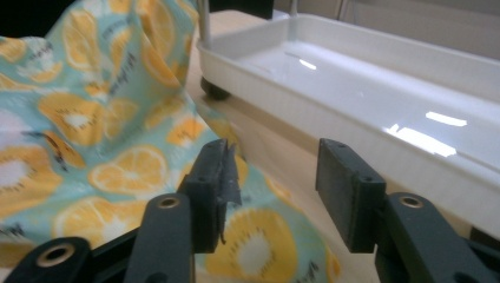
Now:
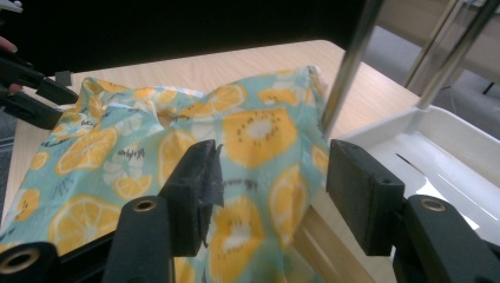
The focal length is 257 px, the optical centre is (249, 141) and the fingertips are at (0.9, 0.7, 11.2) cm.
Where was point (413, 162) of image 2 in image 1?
[302, 56]
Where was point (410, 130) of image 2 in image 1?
[292, 37]
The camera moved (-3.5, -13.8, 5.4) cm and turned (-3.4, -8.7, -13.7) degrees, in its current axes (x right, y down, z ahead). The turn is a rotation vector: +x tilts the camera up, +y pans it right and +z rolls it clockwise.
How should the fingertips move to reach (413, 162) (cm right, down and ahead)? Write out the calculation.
Same point in image 1: (302, 56)
Lens distortion: small
Corrected for the turn = (302, 56) rotated by (3.4, 8.7, 13.7) degrees = (368, 55)
Shift in y = 55 - 162 = -107 px
Pixels from centre = 55 - 141 = -86 px
Depth = (focal length × move down - pixels from centre × move ahead) / shift = (257 × (-13.8) - (-86) × 5.4) / (-107) = (-3546.6 - (-464.4)) / (-107) = -3082.2 / (-107) = 28.8 cm
Right of the camera ≈ 18.5 cm
Down from the camera ≈ 2.4 cm
From the fingertips = (right, down, depth) - fingertips = (18.5, 2.4, 28.8) - (0.9, 0.7, 11.2) = (17.6, 1.7, 17.6) cm
Would the fingertips close on that exact spot? no
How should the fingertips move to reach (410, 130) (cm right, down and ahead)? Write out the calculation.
Same point in image 1: (292, 37)
Lens distortion: small
Corrected for the turn = (292, 37) rotated by (3.4, 8.7, 13.7) degrees = (362, 33)
Shift in y = 33 - 130 = -97 px
Pixels from centre = 33 - 141 = -108 px
Depth = (focal length × move down - pixels from centre × move ahead) / shift = (257 × (-13.8) - (-108) × 5.4) / (-97) = (-3546.6 - (-583.2)) / (-97) = -2963.4 / (-97) = 30.6 cm
Right of the camera ≈ 19.4 cm
Down from the camera ≈ -1.3 cm
From the fingertips = (right, down, depth) - fingertips = (19.4, -1.3, 30.6) - (0.9, 0.7, 11.2) = (18.5, -2.0, 19.4) cm
Would the fingertips close on that exact spot? no
